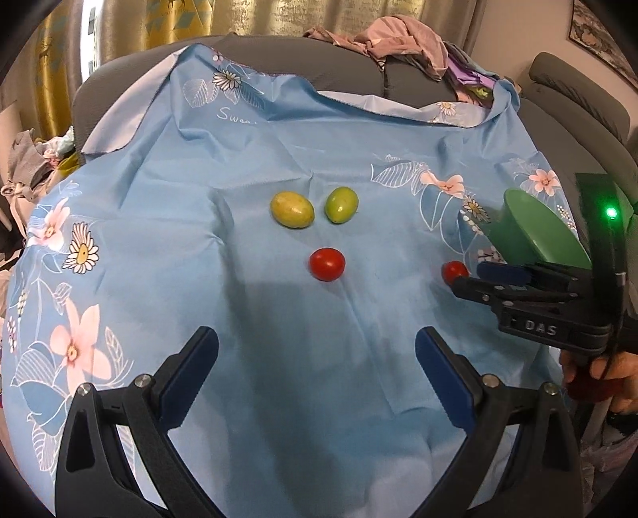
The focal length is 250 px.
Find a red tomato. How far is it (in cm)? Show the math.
Location: (326, 263)
Edges: (308, 264), (345, 264)
Span in pixels = 345 − 308 = 37 px
True span ≈ 3.0 cm
Distance = focal length × true span / span in pixels = 250 × 3.0 / 37 = 20.3 cm
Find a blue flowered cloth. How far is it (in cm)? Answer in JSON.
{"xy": [318, 412], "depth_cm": 14.1}
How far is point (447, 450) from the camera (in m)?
0.102
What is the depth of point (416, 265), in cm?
24.0
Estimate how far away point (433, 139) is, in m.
0.511
